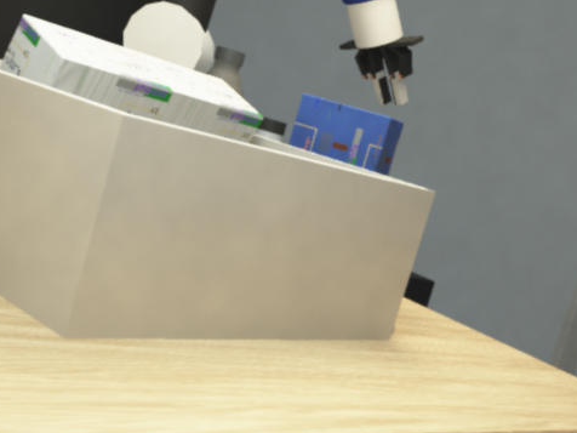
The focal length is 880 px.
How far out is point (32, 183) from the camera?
492 millimetres

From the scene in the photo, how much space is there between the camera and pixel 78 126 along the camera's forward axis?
0.469m

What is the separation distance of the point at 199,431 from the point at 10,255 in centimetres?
17.9

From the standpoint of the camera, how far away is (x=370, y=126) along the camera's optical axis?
30.63 inches

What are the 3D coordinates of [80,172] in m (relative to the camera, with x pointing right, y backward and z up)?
(-0.109, -0.464, 0.023)

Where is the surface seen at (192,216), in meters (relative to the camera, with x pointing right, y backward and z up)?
(-0.054, -0.498, 0.000)

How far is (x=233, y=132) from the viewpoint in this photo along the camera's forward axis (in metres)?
0.739

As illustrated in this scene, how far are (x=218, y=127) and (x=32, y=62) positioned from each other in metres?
0.164

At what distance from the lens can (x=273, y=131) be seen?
894mm

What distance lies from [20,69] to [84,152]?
0.656ft

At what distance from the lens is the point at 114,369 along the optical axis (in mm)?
433

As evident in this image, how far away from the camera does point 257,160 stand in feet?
1.718

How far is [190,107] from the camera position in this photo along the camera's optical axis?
2.276ft

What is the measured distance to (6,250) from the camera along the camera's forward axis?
0.501 meters

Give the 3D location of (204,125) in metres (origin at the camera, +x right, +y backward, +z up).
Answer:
(-0.068, -0.714, 0.073)

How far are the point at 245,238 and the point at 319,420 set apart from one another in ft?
0.437
